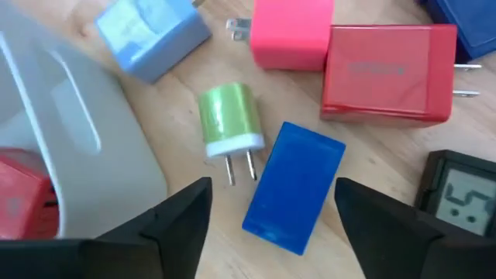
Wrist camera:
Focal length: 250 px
Question: If this photo were flipped left-to-right, would the pale blue charger at column 151, row 35 be to the left or right of the green plug?
Answer: right

Question: Which of the green plug or the red charger at column 387, row 74 survives longer if the picture is cropped upward from its bottom?
Answer: the red charger

Question: Printing this photo line by line beginning at the top, would the red charger at column 387, row 74 start printing earlier than the pink charger at column 291, row 32?
Answer: no

Question: If a plate must go to the left of both the red charger at column 387, row 74 and the pale blue charger at column 151, row 35 in the image, which one must it go beside, the red charger at column 387, row 74 or the pale blue charger at column 151, row 35?
Answer: the pale blue charger

Question: If a vertical line swept across the image from right to left, which would it hit last: the red charger at column 387, row 74 or the pink charger at column 291, row 32?
Answer: the pink charger

